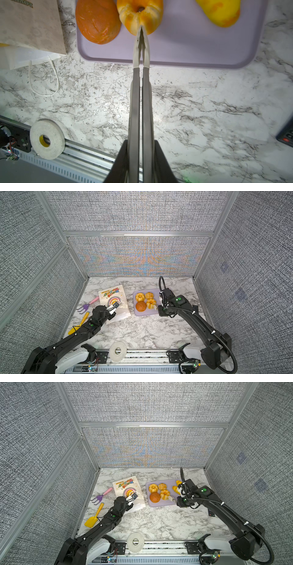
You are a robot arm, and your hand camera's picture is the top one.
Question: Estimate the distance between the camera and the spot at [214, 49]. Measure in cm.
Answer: 20.9

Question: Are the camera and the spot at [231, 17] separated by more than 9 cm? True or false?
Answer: true

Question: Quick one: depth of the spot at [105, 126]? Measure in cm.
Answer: 28.7

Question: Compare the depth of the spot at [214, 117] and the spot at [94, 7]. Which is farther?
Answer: spot at [214, 117]

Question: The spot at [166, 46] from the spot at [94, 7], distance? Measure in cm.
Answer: 15.7

